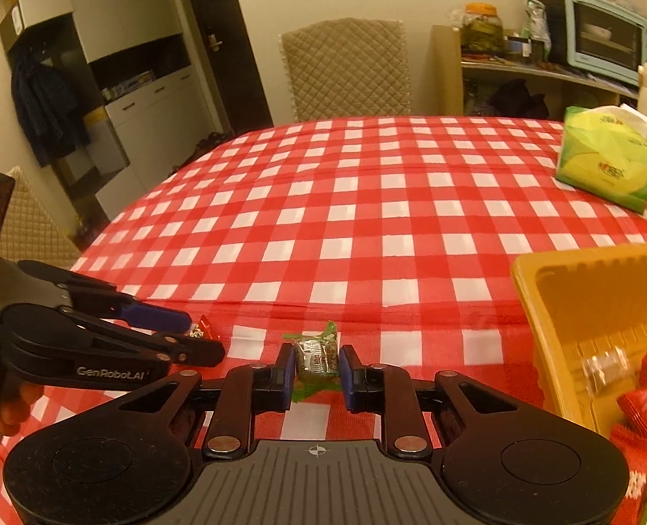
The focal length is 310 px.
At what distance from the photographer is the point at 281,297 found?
0.830 feet

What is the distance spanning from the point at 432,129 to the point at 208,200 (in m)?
0.360

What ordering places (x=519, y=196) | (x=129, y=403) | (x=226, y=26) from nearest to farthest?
(x=129, y=403) < (x=519, y=196) < (x=226, y=26)

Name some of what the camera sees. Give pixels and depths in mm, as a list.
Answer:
- green candy (316, 356): 137 mm

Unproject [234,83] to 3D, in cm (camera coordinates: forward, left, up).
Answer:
(267.4, 85.3, 176.0)

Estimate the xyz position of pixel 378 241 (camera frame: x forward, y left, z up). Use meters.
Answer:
(0.284, -0.049, 0.019)

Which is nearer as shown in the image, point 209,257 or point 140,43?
point 209,257

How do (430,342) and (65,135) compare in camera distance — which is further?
(65,135)

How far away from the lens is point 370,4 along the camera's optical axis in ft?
2.963

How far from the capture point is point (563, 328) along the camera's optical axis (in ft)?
0.530

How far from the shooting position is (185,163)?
2.485 meters

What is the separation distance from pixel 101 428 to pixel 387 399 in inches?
2.73

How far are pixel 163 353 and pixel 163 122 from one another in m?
2.660

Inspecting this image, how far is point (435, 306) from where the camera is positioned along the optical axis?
0.714 ft

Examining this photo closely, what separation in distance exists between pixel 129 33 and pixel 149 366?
2.770m

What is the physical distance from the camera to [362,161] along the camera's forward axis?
1.327 ft

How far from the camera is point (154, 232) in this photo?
38.5 centimetres

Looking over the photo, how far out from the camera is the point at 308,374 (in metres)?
0.132
